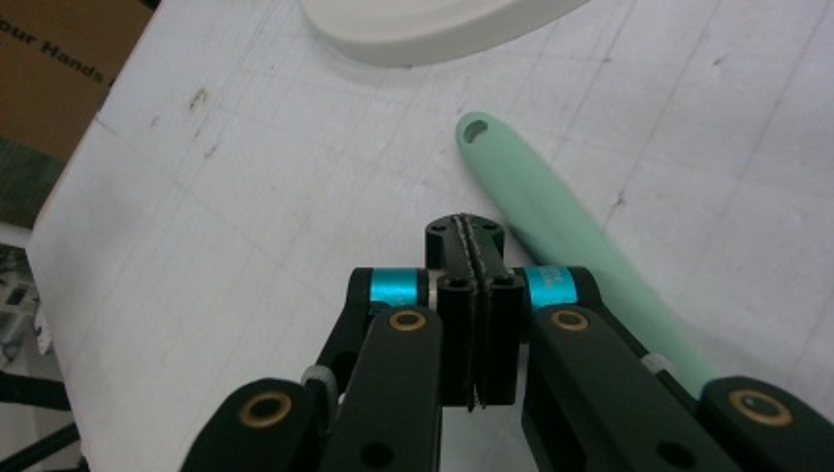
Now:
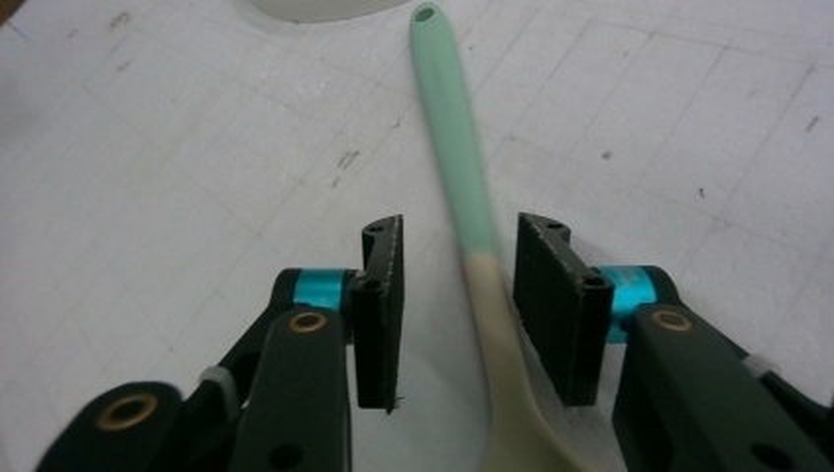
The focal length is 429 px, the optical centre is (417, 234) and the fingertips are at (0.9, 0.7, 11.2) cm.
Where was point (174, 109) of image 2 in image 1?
[276, 199]
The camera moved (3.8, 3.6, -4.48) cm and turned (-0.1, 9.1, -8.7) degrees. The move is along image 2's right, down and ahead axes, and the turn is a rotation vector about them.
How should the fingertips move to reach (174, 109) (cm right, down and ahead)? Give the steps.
Same point in image 1: (276, 199)
Lens distortion: small
Without the rotation = (276, 199) rotated by (0.1, -9.1, 8.7) degrees = (204, 168)
Disparity in y = 168 - 109 = 59 px
Pixels from centre = 168 - 234 = -66 px
Depth = (focal length * move down - pixels from centre * move ahead) / disparity = (429 * 3.6 - (-66) * (-4.48)) / 59 = (1544.4 - 295.68) / 59 = 1248.72 / 59 = 21.2 cm
Right of the camera = (x - centre x) * depth / focal length = (174 - 417) * 21.2 / 429 = -12.0 cm
Down from the camera = (y - centre y) * depth / focal length = (109 - 234) * 21.2 / 429 = -6.2 cm
From the fingertips = (right, down, depth) - fingertips = (-12.0, -6.2, 21.2) - (0.9, 0.7, 11.2) = (-12.9, -6.9, 10.0) cm
Between the fingers? no
